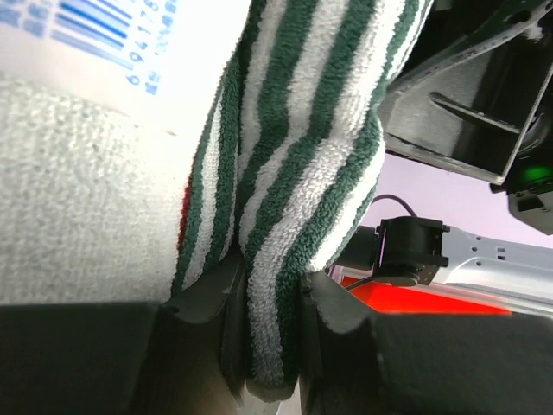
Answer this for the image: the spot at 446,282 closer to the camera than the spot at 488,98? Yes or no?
No.
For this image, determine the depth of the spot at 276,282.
10.8 centimetres.
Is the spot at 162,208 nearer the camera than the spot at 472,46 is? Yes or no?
Yes.
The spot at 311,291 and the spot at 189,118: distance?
5.7 centimetres.
